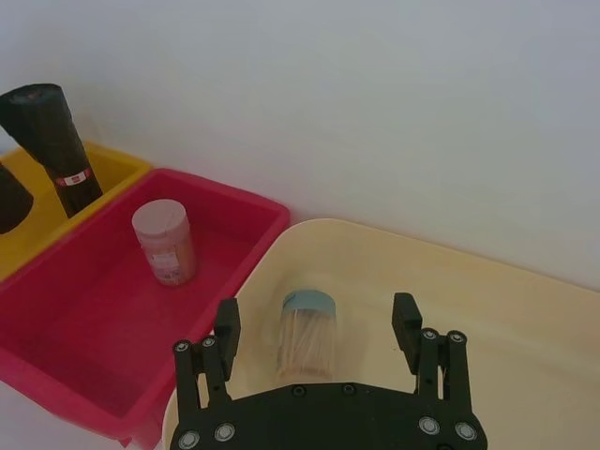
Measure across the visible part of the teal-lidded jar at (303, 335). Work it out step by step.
Actual size ≈ 5.0 cm
Opposite edges: (279, 335), (336, 337)
Size in pixels = √((336 - 279)² + (337 - 335)²) = 57 px
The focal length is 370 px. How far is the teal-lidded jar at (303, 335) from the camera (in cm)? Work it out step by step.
Distance from the camera = focal length · actual size / size in pixels = 370 · 5.0 / 57 = 32.5 cm
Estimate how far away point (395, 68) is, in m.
0.265
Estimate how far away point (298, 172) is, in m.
0.361
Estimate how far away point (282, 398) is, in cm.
11.2
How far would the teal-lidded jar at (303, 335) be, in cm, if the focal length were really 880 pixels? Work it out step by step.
Distance from the camera = focal length · actual size / size in pixels = 880 · 5.0 / 57 = 77.2 cm
